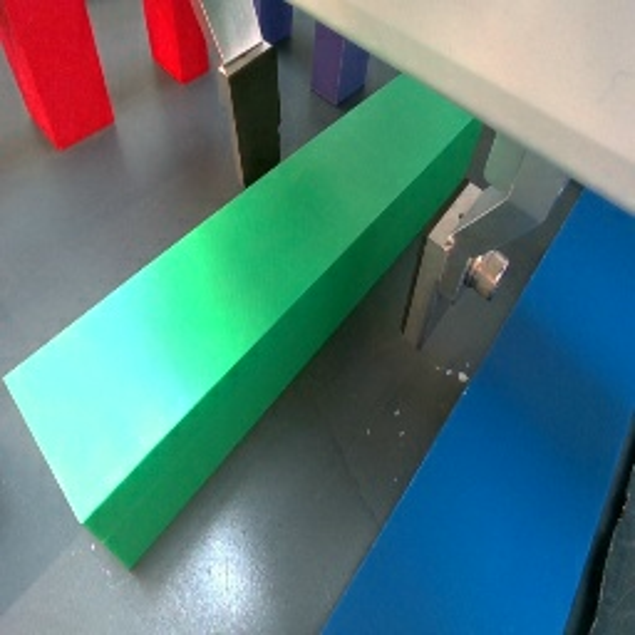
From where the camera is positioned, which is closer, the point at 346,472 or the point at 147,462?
the point at 147,462

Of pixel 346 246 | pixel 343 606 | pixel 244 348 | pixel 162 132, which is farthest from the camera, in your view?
pixel 162 132

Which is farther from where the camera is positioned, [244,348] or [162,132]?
[162,132]

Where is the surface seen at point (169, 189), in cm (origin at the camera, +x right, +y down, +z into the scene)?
(-6.7, -4.5, 18.3)

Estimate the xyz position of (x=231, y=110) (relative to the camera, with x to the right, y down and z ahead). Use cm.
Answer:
(-3.1, -6.1, 15.3)

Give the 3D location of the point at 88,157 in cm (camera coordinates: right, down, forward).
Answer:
(-10.9, -5.9, 18.7)

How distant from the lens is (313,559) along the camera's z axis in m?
0.116

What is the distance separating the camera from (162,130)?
0.203 metres

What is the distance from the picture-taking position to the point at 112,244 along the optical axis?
6.46 inches

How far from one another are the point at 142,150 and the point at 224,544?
0.151m

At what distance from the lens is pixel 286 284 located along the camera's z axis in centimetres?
11.6

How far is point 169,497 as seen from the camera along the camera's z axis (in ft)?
0.353

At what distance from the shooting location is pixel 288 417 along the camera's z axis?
13.6 cm

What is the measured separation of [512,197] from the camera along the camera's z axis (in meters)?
0.092

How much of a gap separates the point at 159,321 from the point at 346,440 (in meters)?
0.068

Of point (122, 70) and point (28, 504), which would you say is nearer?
point (28, 504)

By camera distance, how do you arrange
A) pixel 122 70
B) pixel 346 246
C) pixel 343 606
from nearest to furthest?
pixel 343 606
pixel 346 246
pixel 122 70

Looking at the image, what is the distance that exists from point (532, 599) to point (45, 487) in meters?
0.134

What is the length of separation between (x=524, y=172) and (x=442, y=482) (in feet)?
0.189

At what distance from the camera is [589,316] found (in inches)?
4.79

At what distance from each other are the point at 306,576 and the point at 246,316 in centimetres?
6.0

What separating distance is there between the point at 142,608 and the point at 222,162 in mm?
149

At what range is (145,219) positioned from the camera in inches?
6.79
